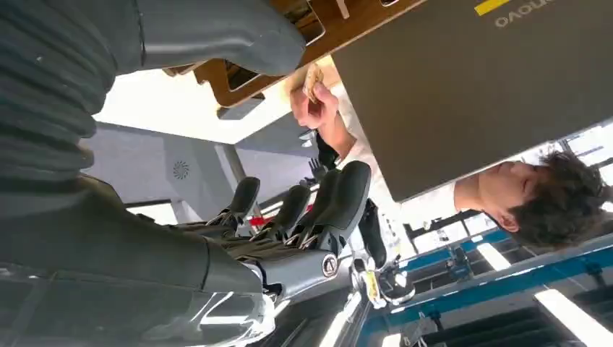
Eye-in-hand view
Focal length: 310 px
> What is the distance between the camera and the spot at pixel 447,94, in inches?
About 11.6 in
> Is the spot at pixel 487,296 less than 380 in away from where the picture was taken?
Yep
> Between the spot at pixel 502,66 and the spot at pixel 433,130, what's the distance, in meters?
About 0.082 m
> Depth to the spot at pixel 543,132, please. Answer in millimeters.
About 251 mm
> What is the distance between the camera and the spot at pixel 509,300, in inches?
About 157.7 in
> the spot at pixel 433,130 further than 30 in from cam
Nope
